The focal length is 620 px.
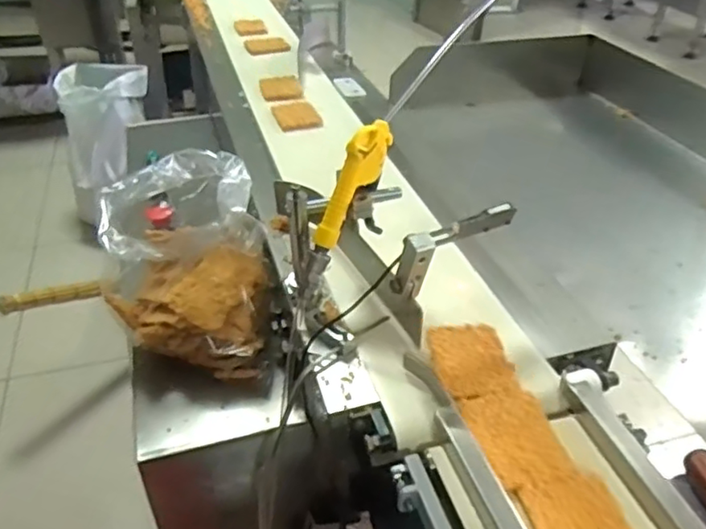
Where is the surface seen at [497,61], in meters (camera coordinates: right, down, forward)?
(0.262, -0.368, 1.132)

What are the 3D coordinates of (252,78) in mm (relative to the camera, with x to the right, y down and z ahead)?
(-188, -350, 1174)

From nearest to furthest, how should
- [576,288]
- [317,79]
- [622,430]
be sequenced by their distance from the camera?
[622,430], [576,288], [317,79]

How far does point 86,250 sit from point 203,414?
4.849 ft

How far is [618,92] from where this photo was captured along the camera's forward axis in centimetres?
115.3

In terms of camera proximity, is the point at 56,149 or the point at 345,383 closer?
the point at 345,383

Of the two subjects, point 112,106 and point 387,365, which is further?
point 112,106

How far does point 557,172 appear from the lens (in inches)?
36.78

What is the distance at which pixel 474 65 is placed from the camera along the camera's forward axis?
112.2 centimetres

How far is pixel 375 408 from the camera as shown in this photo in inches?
21.49

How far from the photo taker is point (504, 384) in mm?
544

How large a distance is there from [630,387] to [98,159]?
1.646 metres

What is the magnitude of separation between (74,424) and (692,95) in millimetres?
1392

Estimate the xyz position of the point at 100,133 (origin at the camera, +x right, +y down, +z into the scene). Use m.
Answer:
(-0.725, -0.375, 1.789)

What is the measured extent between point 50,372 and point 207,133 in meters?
0.707

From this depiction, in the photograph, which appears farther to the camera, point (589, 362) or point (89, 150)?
point (89, 150)

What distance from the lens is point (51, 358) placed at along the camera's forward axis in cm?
151.2

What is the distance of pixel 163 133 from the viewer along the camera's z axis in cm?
128.9

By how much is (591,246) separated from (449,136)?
1.171 feet

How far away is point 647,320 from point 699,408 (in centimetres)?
11.4

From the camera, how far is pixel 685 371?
22.93 inches

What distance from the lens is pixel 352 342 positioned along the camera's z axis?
1.939ft

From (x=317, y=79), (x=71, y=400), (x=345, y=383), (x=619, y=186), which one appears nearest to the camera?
(x=345, y=383)
